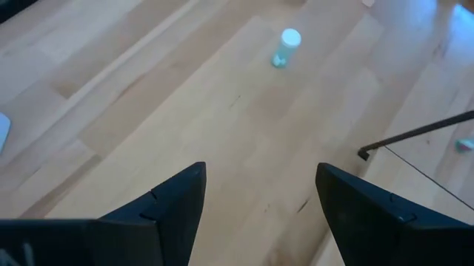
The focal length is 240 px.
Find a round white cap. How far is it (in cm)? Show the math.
Location: (290, 35)
Opposite edges: (282, 34), (300, 43)
Span in the image = sqrt((300 - 282)^2 + (43 - 34)^2) = 20 px
True span ≈ 2.7 cm
Distance from the camera = focal length * true span / span in the image = 240 * 2.7 / 20 = 32.4 cm
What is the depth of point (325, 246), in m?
0.27
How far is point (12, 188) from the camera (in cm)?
28.1
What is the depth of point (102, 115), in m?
0.32
